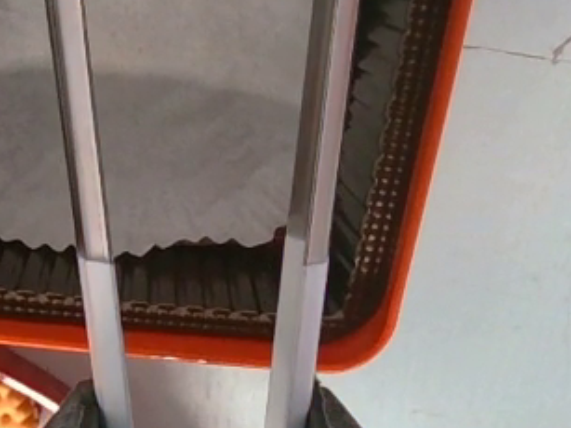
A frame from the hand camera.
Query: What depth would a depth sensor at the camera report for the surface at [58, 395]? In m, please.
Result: ~0.206 m
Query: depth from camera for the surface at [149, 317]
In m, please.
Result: ~0.165 m
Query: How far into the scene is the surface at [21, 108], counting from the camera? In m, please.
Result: ~0.187 m
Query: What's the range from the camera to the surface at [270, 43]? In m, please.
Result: ~0.189 m
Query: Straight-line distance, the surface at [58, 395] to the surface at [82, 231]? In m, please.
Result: ~0.095 m
